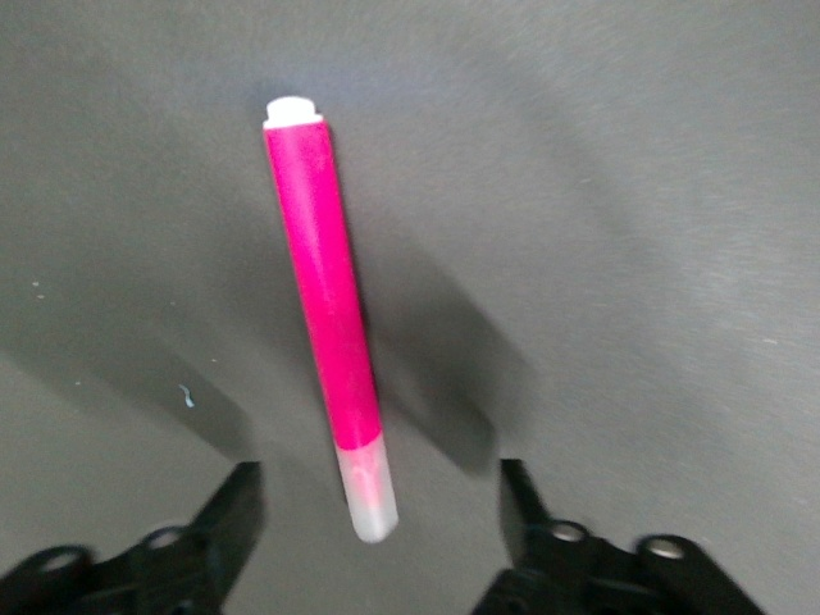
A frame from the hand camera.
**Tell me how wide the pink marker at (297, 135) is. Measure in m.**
0.015

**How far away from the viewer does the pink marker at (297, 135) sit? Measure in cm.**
12.0

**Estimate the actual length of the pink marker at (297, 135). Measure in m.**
0.137

